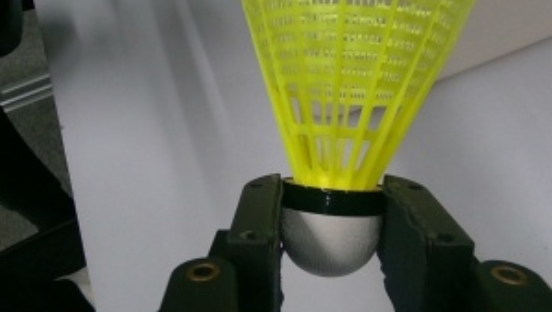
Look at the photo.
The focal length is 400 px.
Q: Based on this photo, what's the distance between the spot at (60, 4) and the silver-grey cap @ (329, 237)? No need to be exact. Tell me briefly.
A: Roughly 361 millimeters.
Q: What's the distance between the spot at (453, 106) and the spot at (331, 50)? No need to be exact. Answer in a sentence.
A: I'd say 224 millimeters.
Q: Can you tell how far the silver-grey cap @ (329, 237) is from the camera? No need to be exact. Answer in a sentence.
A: I'd say 81 millimeters.
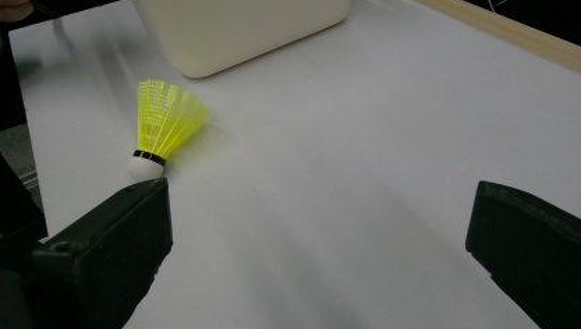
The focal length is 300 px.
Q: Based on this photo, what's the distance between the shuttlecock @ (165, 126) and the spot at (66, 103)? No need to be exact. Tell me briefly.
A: Roughly 171 millimeters.
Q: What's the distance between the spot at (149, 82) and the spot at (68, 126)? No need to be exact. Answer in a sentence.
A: I'd say 131 millimeters.
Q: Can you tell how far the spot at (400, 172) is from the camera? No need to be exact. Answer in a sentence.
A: I'd say 250 millimeters.
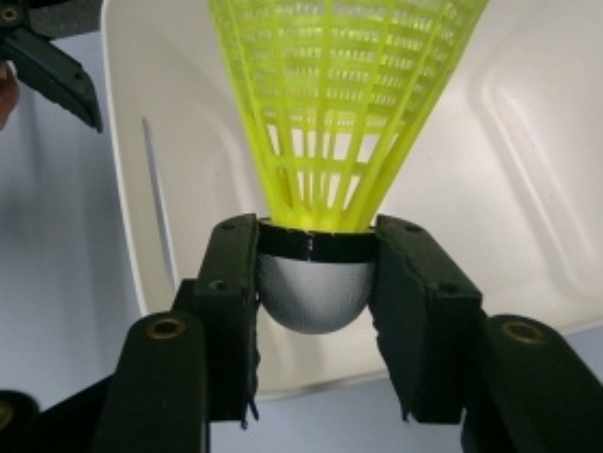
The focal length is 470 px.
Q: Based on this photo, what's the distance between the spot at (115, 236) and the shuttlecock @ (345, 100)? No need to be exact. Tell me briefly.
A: Roughly 256 millimeters.
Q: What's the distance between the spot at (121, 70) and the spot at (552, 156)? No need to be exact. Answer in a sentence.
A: I'd say 273 millimeters.
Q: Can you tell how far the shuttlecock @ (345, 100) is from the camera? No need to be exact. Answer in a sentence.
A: I'd say 75 millimeters.
